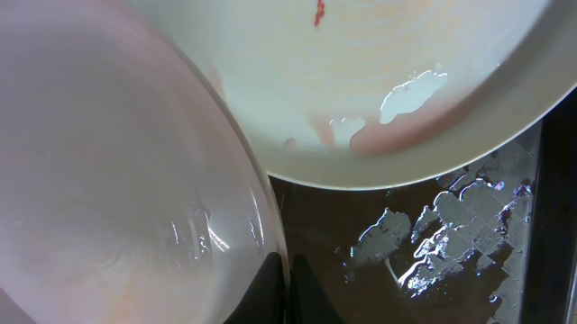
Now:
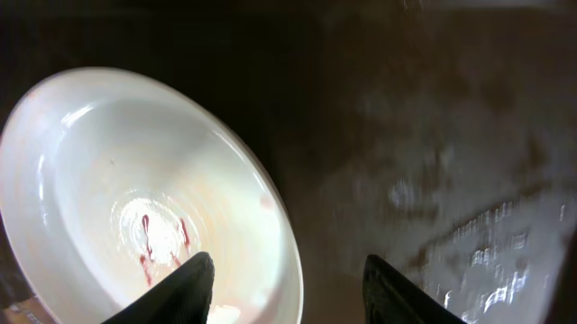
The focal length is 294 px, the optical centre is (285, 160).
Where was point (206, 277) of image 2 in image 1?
on the gripper
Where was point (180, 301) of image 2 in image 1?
on the gripper
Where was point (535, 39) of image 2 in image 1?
out of view
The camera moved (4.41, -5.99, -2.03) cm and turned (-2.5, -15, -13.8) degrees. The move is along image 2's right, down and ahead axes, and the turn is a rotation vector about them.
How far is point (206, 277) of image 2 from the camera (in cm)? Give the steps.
Match in image 1: it moves with the camera, so can't triangulate
Estimated depth ≈ 9.0 cm
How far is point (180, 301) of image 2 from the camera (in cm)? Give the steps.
Match in image 1: it moves with the camera, so can't triangulate
Estimated depth ≈ 7.0 cm
